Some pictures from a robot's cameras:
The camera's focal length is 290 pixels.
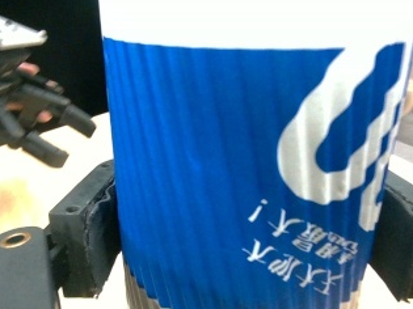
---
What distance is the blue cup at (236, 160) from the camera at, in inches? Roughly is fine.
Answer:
Its depth is about 2 in.
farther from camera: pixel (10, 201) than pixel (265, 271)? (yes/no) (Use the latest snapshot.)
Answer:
Yes.
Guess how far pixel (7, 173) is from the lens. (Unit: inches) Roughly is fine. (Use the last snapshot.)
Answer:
I'd estimate 17 in.
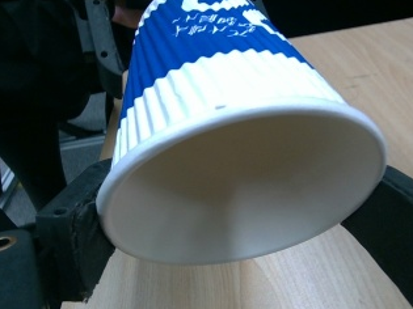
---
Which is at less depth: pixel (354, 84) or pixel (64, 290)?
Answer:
Pixel (64, 290) is the nearer one.
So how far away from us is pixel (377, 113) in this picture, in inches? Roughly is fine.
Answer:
It's 12 in away.
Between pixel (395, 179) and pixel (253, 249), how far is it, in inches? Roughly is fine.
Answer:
Straight line: 2 in.
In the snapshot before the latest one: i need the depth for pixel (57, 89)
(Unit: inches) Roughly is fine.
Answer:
Its depth is about 14 in.
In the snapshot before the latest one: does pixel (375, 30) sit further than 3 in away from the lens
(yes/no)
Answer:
No.
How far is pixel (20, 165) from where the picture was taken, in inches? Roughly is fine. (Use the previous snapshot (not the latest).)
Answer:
About 18 in from the camera.
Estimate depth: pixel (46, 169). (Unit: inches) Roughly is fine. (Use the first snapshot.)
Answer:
I'd estimate 18 in.
